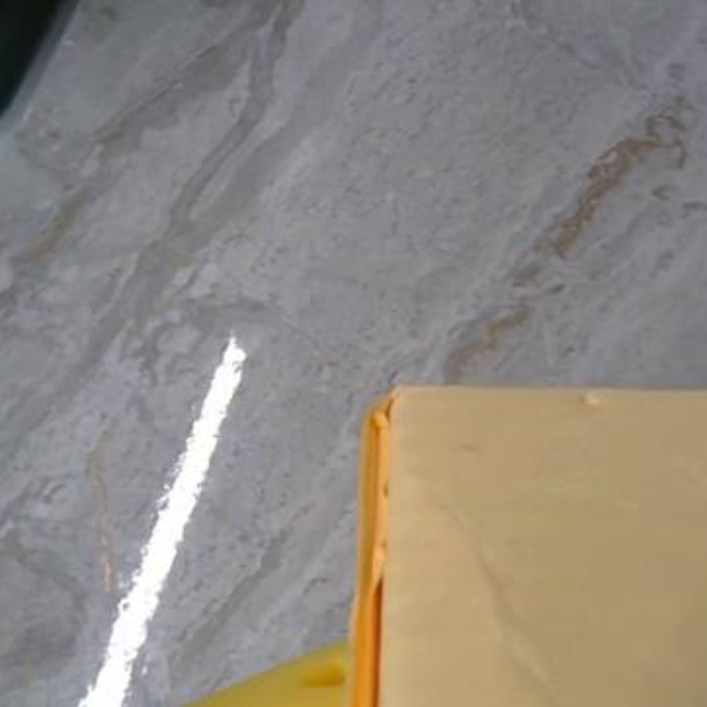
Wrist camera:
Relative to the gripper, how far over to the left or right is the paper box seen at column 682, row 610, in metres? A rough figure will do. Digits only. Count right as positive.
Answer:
+0.02
